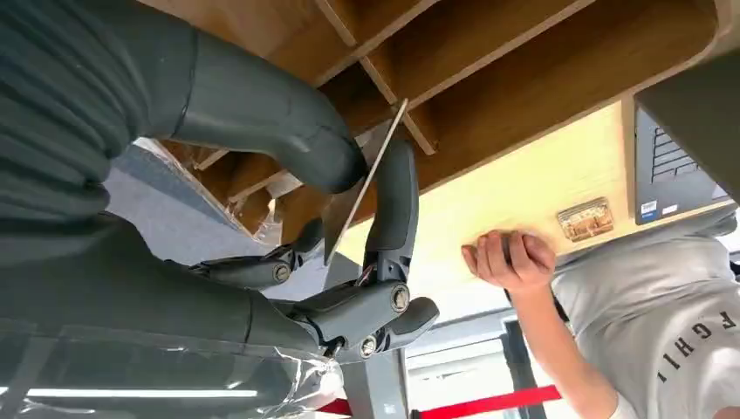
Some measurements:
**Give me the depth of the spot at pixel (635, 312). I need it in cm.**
Roughly 76.4 centimetres from the viewpoint.

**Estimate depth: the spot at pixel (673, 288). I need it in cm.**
The spot at pixel (673, 288) sits about 75.4 centimetres away.

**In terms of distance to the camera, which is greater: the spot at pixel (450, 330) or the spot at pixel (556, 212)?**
That's the spot at pixel (450, 330).

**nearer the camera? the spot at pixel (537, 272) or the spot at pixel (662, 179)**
That's the spot at pixel (662, 179).

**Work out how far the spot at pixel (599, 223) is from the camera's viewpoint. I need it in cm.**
48.2 centimetres, roughly.

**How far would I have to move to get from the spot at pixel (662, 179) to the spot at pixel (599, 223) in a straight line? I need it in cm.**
That's roughly 10.1 centimetres.

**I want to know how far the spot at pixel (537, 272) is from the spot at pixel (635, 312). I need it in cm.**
Straight line: 44.0 centimetres.

